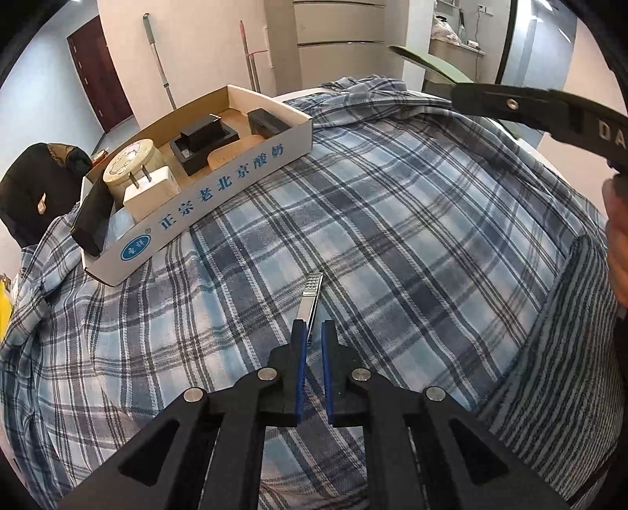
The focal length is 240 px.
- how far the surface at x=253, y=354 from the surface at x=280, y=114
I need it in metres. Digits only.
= 0.232
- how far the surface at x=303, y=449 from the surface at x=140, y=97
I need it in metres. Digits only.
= 1.718
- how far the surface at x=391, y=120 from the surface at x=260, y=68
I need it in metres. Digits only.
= 1.466
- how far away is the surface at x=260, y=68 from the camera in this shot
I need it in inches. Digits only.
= 45.1
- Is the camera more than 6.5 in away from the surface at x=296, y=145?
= Yes.
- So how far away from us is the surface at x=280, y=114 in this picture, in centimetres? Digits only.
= 22.2
